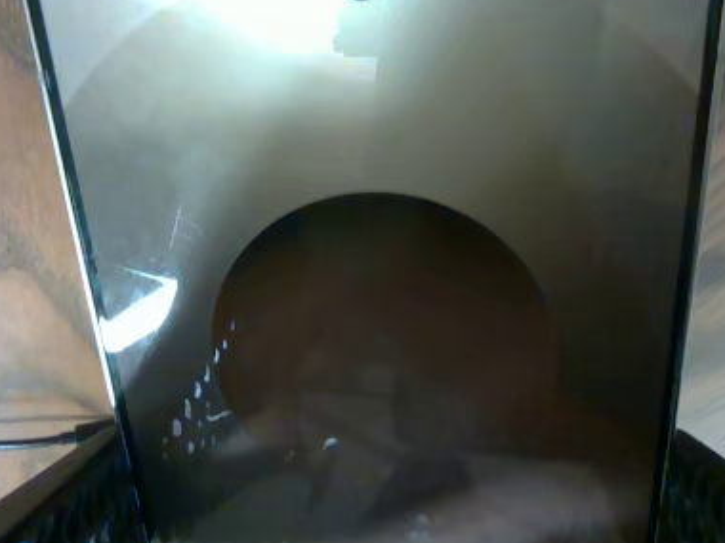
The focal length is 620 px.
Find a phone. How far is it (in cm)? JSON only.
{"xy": [380, 119], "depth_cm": 7.5}
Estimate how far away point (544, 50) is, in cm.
7.2
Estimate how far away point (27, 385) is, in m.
0.299
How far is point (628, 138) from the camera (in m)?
0.076
